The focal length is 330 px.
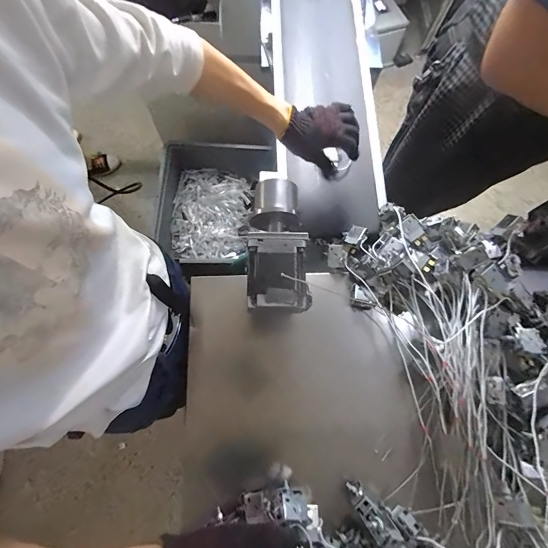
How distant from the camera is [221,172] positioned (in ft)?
3.876

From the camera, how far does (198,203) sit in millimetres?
1137

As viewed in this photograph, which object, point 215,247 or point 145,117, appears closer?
point 215,247

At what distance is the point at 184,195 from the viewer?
114.4 centimetres

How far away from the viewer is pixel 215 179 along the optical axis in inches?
46.38

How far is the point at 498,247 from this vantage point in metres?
0.605

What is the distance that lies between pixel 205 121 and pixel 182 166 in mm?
224

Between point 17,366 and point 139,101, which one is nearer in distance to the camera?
point 17,366

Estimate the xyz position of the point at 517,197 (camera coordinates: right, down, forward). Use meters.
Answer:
(1.355, -0.426, 1.850)

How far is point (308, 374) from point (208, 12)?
2.854ft

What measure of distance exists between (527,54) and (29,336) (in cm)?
75.8

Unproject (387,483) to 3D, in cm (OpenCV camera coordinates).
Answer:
(20.6, 38.0, 60.4)

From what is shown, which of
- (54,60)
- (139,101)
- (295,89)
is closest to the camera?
(54,60)

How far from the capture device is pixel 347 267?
25.49 inches

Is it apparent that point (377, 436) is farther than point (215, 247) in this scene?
No

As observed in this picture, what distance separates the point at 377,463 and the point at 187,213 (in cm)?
89.5

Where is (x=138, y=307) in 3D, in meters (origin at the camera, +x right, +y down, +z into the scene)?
(-0.175, 0.043, 0.430)

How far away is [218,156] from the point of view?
1.210 meters

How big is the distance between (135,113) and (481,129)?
1687 mm

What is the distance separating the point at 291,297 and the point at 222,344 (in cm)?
37.9

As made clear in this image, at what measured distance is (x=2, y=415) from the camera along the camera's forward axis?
269 mm

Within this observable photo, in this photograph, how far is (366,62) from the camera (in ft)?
2.997

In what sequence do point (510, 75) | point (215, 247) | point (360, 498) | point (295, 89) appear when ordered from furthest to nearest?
1. point (215, 247)
2. point (295, 89)
3. point (510, 75)
4. point (360, 498)
